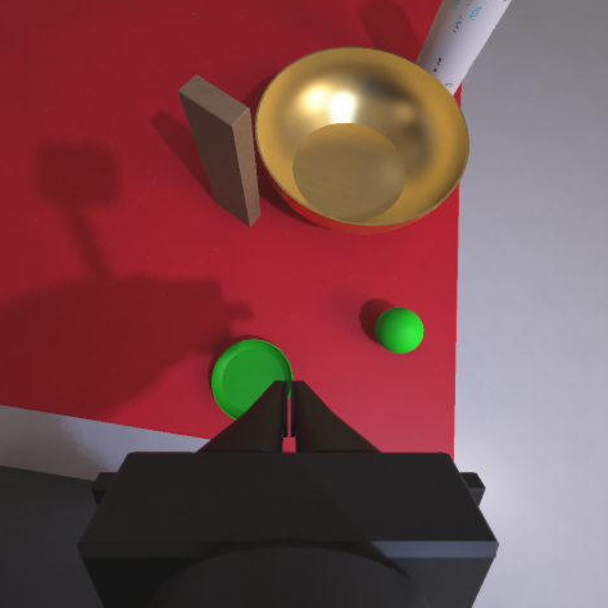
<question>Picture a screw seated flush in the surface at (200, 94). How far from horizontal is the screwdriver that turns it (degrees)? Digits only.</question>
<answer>89</answer>
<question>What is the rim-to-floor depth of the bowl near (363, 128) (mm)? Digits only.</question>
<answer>55</answer>
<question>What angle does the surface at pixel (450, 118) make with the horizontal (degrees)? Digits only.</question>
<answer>80</answer>
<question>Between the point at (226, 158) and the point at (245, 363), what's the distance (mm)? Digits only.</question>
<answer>166</answer>
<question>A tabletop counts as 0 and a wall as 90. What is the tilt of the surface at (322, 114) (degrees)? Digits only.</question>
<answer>40</answer>
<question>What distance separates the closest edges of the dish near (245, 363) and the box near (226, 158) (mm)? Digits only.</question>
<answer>113</answer>
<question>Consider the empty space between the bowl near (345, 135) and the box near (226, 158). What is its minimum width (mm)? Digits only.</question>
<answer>11</answer>
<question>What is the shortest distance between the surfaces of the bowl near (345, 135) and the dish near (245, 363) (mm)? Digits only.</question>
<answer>112</answer>
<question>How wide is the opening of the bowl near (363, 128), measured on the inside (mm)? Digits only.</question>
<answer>188</answer>
